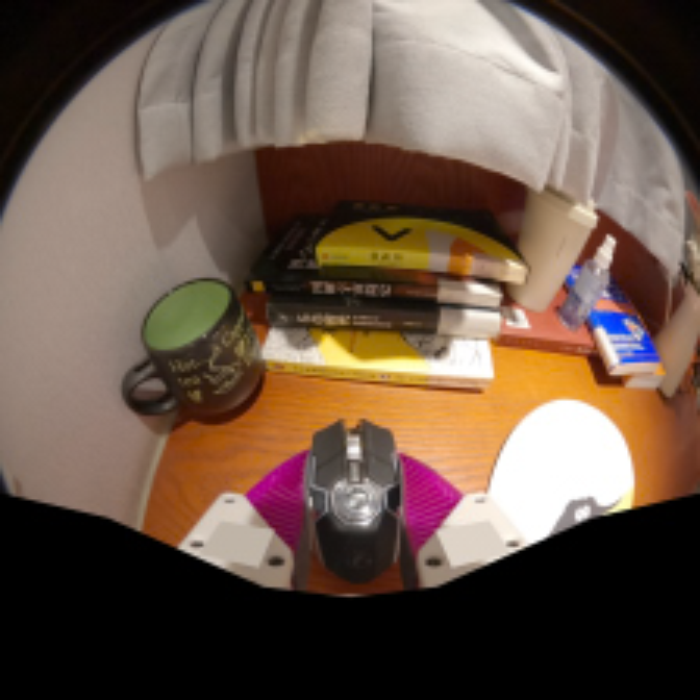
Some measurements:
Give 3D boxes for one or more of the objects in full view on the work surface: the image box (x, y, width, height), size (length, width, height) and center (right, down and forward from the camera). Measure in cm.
black mug: [122, 278, 140, 141]; [11.6, 8.3, 9.9]; [-12.4, 2.2, 19.7] cm

